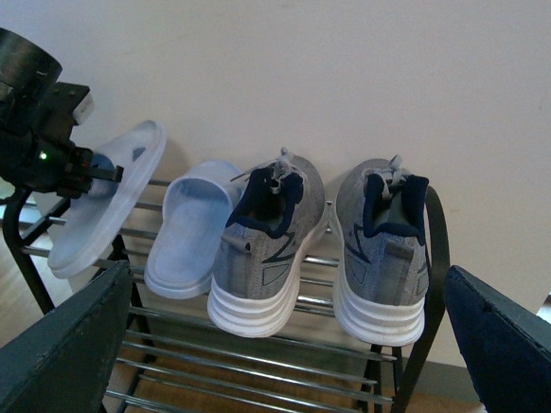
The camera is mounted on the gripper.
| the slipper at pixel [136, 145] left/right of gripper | Left |
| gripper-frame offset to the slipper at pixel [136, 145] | 15.7 cm to the left; 11.3 cm down; 34.9 cm forward |
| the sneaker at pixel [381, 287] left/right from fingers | 9.2 cm to the right |
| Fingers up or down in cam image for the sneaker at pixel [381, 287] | Down |
